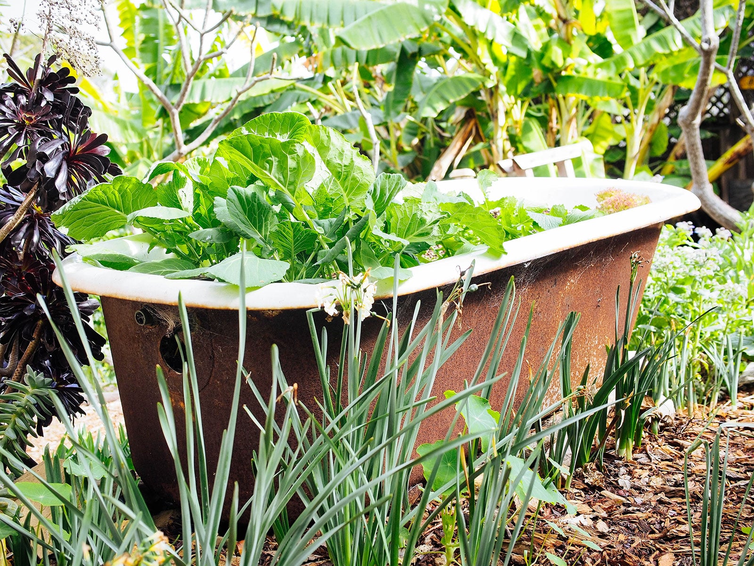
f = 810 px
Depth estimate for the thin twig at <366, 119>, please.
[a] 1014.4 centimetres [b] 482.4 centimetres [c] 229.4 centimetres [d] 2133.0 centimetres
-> [c] 229.4 centimetres
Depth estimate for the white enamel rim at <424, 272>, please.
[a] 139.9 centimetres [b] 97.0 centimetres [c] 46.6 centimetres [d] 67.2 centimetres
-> [a] 139.9 centimetres
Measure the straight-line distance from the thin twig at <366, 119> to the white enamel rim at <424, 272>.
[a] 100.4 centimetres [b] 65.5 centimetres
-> [a] 100.4 centimetres
